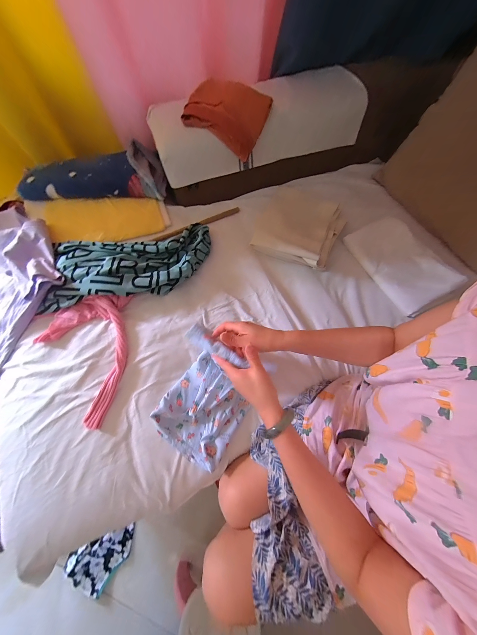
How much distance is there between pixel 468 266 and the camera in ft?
2.352

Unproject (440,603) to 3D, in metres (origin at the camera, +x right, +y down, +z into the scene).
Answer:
(0.180, 0.255, 0.181)

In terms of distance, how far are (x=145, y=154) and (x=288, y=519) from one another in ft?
3.491

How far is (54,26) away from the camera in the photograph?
1.630ft

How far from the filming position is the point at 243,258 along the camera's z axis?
658 mm

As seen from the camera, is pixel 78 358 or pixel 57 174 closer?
pixel 78 358

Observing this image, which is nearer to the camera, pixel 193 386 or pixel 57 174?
pixel 193 386

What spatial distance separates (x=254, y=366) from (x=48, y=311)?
1.865 ft

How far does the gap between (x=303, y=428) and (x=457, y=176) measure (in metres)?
1.149

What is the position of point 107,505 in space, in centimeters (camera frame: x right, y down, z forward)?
(-26.1, 37.7, 40.6)

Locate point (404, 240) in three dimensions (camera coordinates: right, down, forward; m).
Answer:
(0.575, -0.268, 0.704)

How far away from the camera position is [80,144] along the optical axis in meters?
0.710

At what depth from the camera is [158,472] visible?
0.449 meters

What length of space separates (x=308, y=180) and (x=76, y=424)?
1.070 metres

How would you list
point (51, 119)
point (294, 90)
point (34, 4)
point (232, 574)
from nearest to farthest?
point (232, 574) → point (34, 4) → point (51, 119) → point (294, 90)

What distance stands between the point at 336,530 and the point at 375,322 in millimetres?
527

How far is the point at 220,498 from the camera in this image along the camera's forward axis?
0.427m

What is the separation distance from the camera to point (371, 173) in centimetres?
86.0

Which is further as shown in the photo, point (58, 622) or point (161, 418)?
point (58, 622)

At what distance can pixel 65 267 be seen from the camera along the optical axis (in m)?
0.540

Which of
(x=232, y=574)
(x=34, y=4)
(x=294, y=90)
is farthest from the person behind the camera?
(x=294, y=90)

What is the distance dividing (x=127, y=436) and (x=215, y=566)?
290 mm

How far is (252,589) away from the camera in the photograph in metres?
0.328
